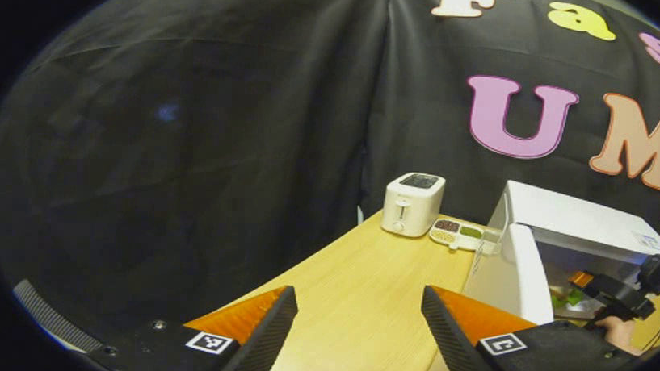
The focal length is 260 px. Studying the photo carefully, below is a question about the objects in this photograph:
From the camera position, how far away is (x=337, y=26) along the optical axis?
2.061ft

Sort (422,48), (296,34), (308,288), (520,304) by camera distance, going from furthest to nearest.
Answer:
(422,48) → (296,34) → (308,288) → (520,304)

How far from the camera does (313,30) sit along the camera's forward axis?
593mm

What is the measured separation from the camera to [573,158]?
0.503 meters

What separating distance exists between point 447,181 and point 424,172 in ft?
0.273

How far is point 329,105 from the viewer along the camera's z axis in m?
0.738

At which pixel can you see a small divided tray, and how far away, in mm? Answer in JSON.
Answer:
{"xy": [458, 233], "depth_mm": 665}

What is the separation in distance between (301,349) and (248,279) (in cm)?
43.8

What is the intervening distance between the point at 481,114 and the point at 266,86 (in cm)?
61.2

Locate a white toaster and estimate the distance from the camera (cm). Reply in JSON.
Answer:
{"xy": [414, 204], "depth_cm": 61.7}

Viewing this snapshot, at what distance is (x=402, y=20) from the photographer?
705 millimetres

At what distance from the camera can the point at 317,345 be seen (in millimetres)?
314

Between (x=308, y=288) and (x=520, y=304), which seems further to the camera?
(x=308, y=288)

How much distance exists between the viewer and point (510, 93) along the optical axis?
58.3 cm

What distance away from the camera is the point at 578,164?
19.53 inches

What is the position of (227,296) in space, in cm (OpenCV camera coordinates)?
(-30.9, 35.9, 64.6)

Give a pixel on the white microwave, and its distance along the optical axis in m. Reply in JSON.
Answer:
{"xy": [571, 218], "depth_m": 0.290}

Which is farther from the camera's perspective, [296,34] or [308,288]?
[296,34]

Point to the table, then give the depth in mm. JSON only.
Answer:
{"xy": [361, 279], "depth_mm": 481}

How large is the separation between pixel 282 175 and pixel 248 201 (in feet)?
0.387

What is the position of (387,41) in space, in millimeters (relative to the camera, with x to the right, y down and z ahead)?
(182, -578, 758)
